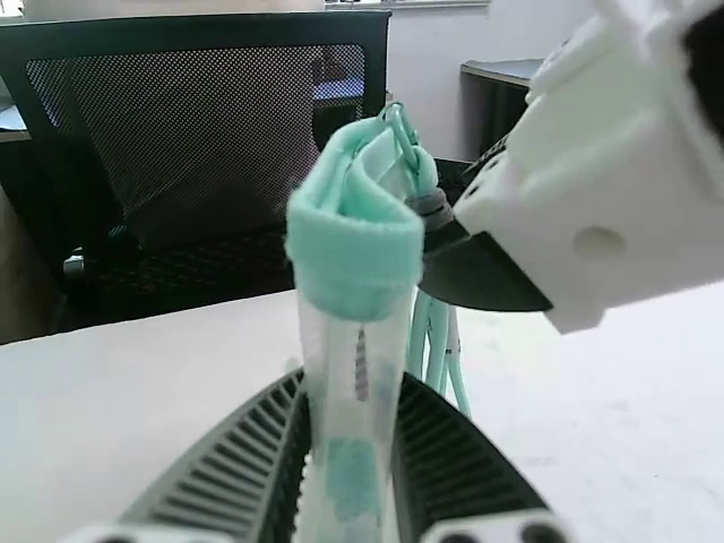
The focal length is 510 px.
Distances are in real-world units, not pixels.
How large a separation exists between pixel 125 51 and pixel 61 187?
8.28 inches

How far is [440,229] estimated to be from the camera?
0.136 m

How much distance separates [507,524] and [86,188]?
0.725 m

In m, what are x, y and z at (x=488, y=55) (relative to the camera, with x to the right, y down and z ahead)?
(0.550, -0.943, 2.232)

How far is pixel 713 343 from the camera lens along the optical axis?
1.270 ft

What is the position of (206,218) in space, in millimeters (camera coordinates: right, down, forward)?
(-223, -77, 736)

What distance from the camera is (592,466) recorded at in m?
0.291

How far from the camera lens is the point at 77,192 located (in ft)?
2.204

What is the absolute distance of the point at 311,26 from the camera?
580 millimetres

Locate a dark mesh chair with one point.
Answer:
(170, 136)

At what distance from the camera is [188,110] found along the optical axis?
2.133ft

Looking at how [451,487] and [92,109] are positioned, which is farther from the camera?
[92,109]

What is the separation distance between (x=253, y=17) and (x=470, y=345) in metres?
0.425

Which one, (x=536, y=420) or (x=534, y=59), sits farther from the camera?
(x=534, y=59)

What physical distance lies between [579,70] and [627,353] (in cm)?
33.6

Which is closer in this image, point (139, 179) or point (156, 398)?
point (156, 398)

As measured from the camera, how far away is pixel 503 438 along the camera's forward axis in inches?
12.28

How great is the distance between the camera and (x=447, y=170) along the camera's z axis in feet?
4.392
